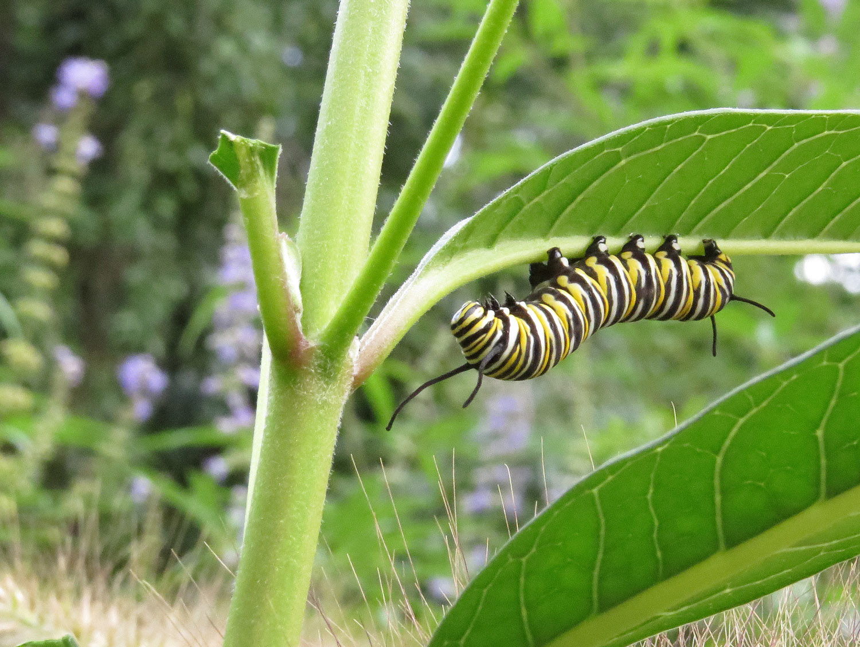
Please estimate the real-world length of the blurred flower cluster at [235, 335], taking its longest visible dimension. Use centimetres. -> I'd say 10.0 cm.
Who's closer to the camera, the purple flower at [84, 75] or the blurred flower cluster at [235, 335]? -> Pretty sure it's the blurred flower cluster.
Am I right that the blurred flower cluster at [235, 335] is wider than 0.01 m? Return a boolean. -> true
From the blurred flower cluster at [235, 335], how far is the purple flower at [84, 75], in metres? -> Somewhere around 0.204 m.
